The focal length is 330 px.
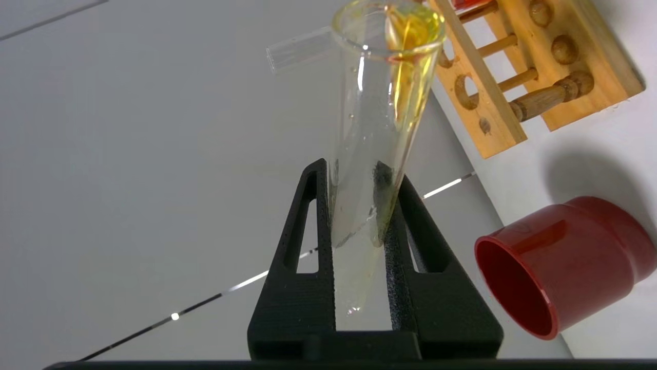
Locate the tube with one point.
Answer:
[378, 129]

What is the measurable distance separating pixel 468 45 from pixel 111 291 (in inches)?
17.00

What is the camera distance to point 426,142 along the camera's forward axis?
1.368 feet

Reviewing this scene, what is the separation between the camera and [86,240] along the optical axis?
0.385 meters

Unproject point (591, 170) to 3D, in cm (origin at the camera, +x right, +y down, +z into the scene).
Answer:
(20.1, -0.9, 24.8)

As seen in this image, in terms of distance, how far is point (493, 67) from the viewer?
11.70 inches

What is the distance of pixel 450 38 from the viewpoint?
194 mm

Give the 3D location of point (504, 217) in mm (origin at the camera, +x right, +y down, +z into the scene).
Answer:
(211, 41, 388)

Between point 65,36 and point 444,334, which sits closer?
point 444,334

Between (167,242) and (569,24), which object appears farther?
(167,242)

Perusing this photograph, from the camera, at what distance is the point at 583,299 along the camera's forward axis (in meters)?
0.216

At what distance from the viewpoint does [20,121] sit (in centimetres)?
39.9

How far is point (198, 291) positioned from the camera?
1.257ft

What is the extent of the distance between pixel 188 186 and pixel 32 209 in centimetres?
18.4

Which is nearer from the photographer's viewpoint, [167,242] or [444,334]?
[444,334]

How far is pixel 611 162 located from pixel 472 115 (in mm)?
115

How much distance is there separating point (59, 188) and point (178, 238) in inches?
6.10

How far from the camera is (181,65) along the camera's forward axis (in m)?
0.417
